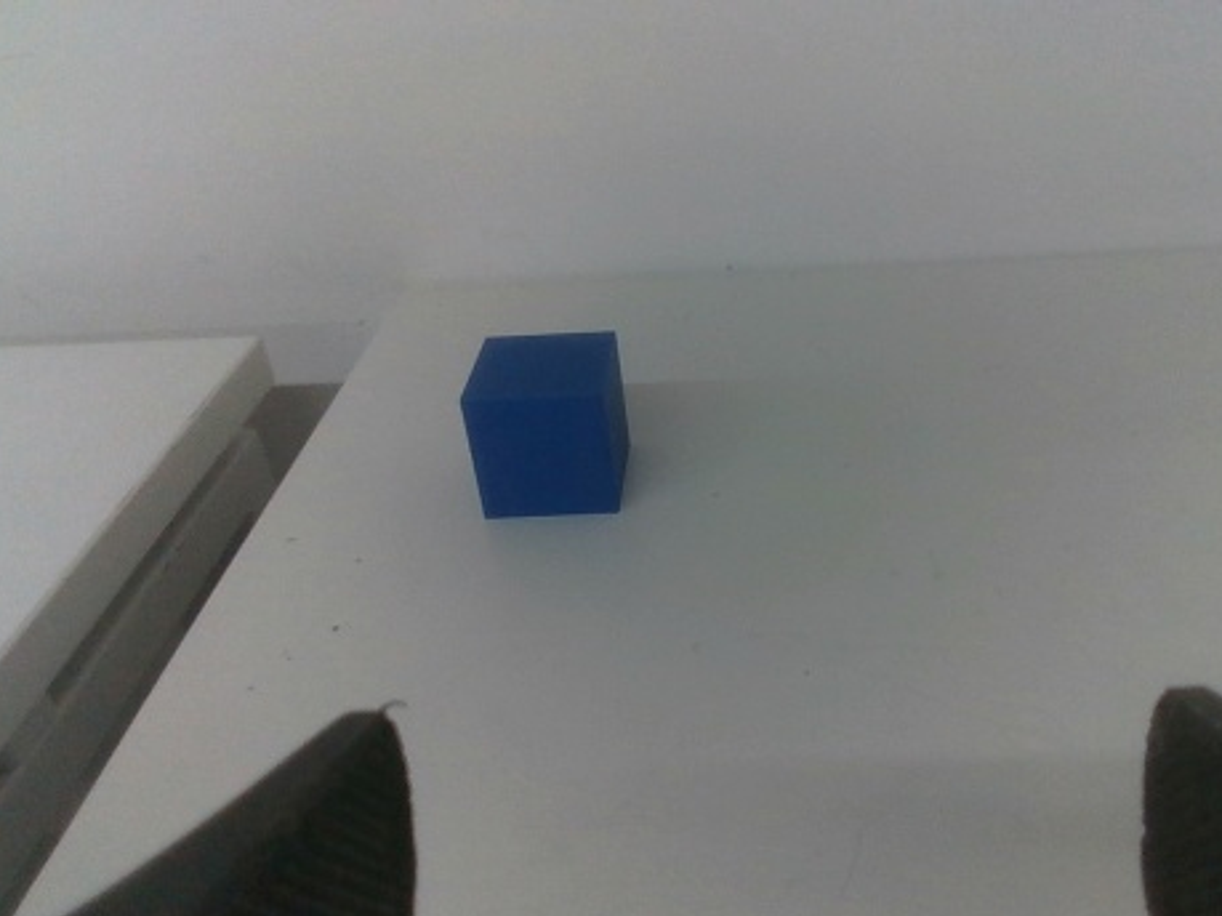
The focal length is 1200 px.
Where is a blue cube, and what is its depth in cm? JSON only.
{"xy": [544, 390], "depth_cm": 40.9}
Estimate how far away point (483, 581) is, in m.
0.408
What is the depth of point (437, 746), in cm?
34.3
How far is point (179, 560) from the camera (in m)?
0.484
